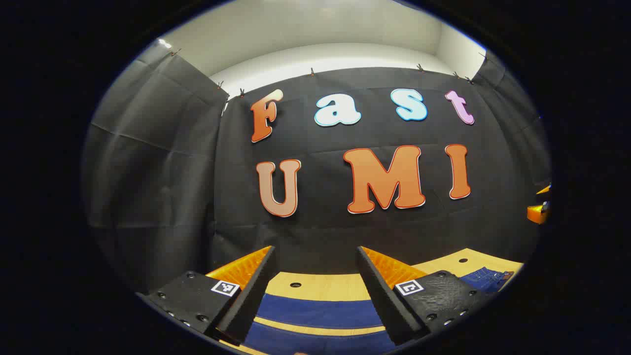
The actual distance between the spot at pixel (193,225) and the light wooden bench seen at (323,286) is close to 78.3 centimeters.
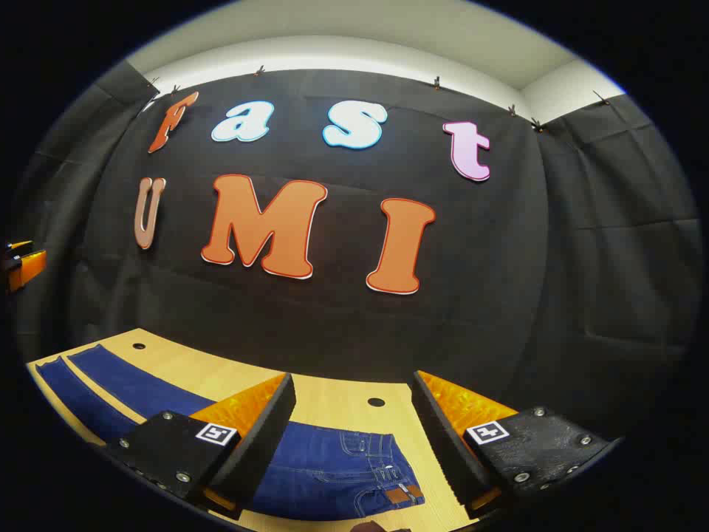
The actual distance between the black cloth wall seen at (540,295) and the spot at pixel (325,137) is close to 100.6 centimeters.
